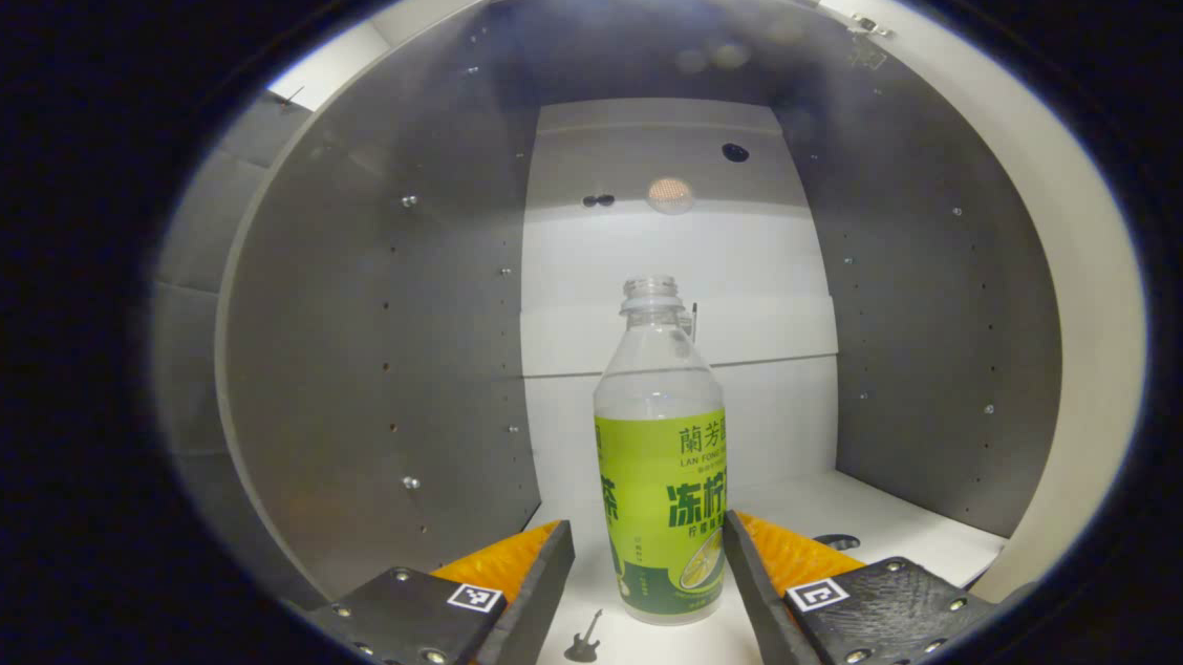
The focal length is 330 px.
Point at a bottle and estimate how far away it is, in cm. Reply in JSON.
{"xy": [658, 390], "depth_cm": 12.8}
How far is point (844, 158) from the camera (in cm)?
25.3
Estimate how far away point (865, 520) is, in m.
0.200
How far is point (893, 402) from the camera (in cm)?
24.1
